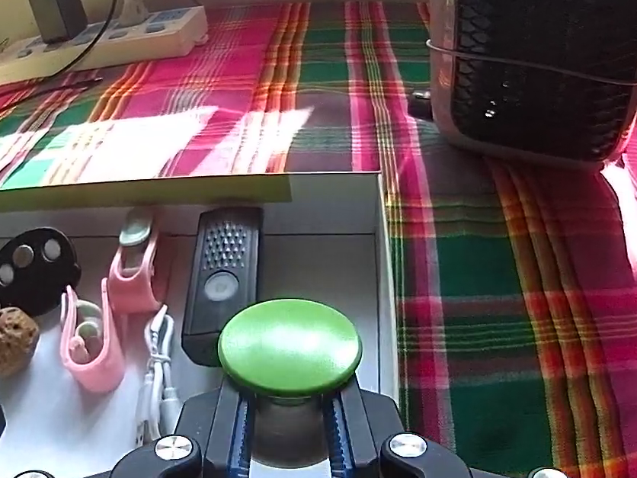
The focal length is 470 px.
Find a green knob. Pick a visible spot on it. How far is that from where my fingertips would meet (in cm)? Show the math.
Where the fingertips would meet: at (287, 368), depth ~ 12.9 cm
Green knob: at (284, 348), depth ~ 10.4 cm
Forward = object depth - fingertip depth = 10.4 - 12.9 = -2.5 cm
Right of the fingertips ~ -0.1 cm
Down from the fingertips ~ -1.2 cm
Distance = sqrt(forward**2 + right**2 + down**2) = sqrt((-2.5)**2 + (-0.1)**2 + (-1.2)**2) = 2.8 cm
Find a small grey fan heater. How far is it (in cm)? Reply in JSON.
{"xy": [542, 7], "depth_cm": 17.0}
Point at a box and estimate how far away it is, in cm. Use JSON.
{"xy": [326, 231], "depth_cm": 20.8}
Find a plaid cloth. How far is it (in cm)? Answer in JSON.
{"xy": [627, 327], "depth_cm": 15.8}
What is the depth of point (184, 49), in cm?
39.2
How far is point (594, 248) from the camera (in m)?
0.190
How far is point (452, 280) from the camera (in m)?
0.189
